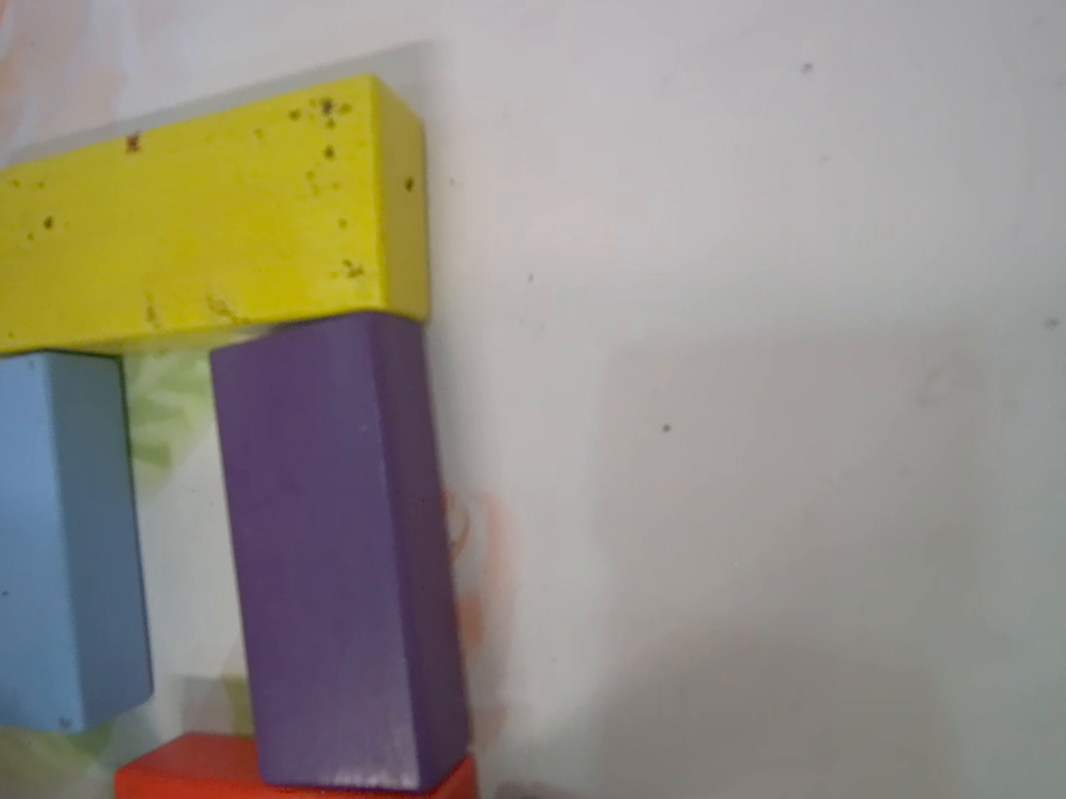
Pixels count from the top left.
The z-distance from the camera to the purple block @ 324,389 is 0.089 metres.
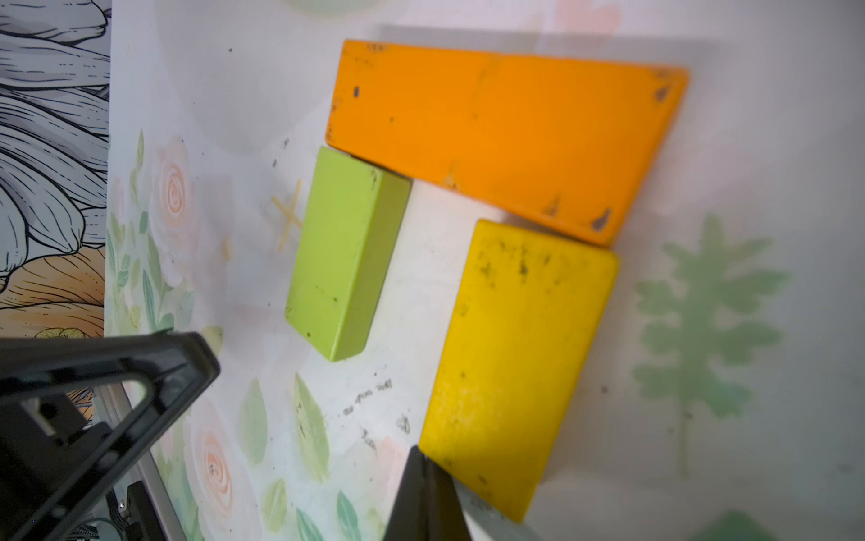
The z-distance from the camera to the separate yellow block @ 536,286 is 0.063 metres.
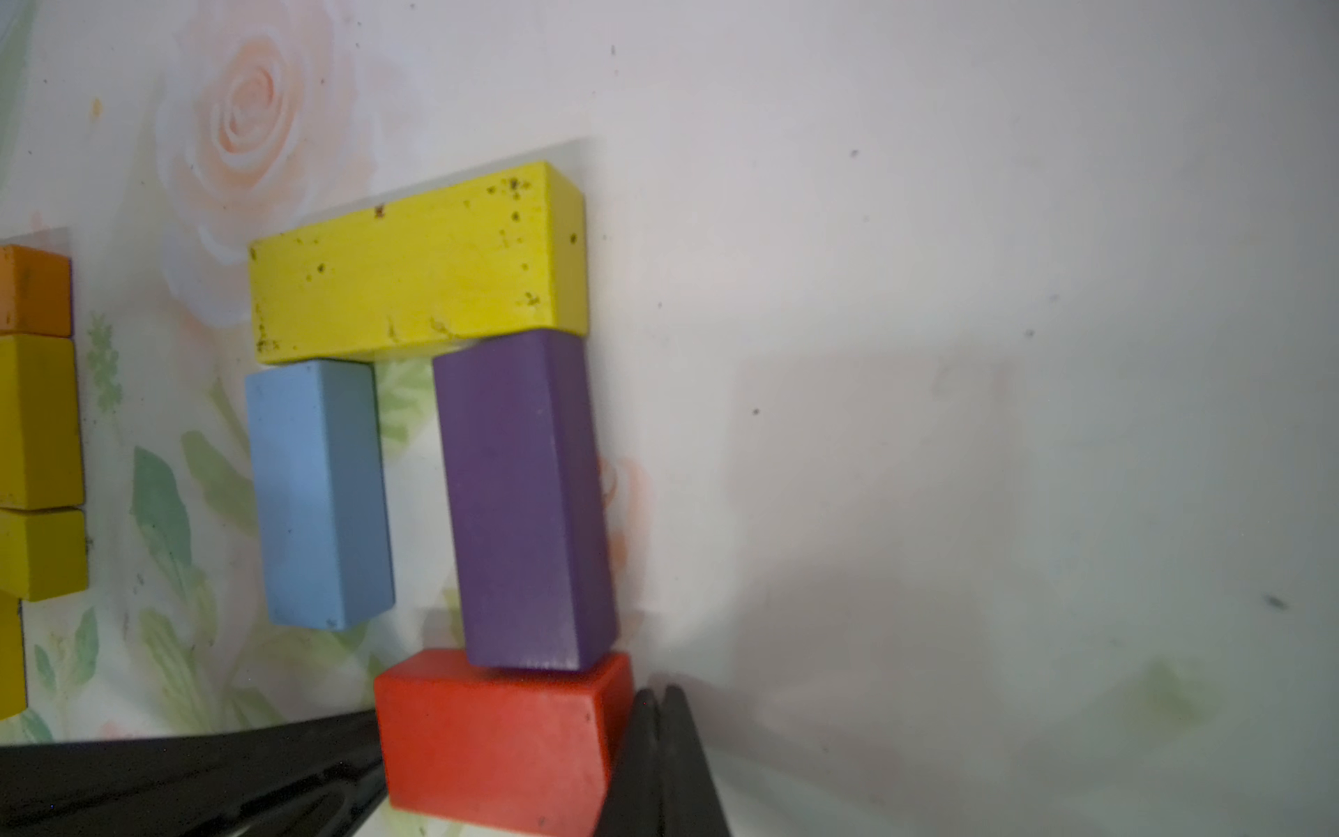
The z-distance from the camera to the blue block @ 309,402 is 0.113 metres.
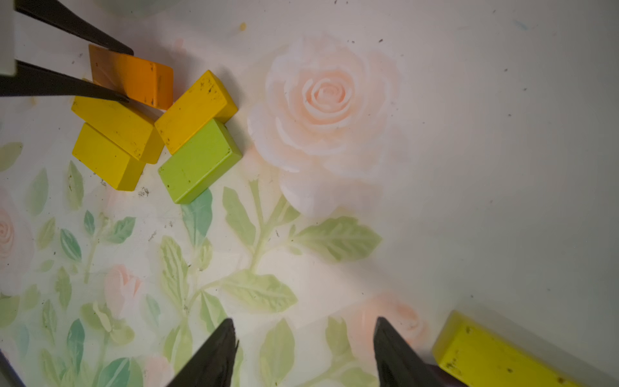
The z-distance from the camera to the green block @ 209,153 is 0.162 metres.
